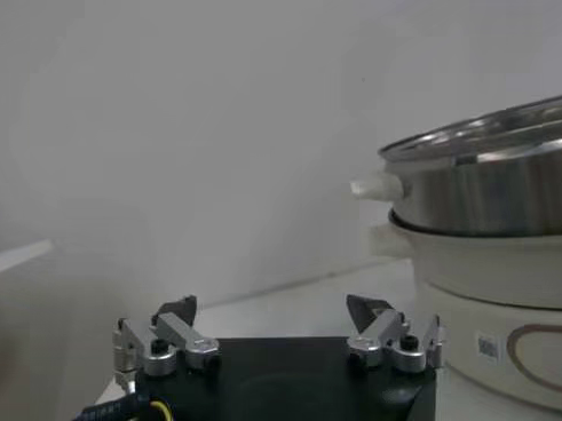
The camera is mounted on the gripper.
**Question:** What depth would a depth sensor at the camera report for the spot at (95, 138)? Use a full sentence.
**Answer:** Seen from the camera, the spot at (95, 138) lies at a depth of 0.652 m.

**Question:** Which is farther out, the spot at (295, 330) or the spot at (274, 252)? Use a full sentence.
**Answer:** Depth comparison of the spot at (295, 330) and the spot at (274, 252): the farther is the spot at (274, 252).

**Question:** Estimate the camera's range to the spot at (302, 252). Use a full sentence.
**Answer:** The spot at (302, 252) lies at roughly 0.693 m from the camera.

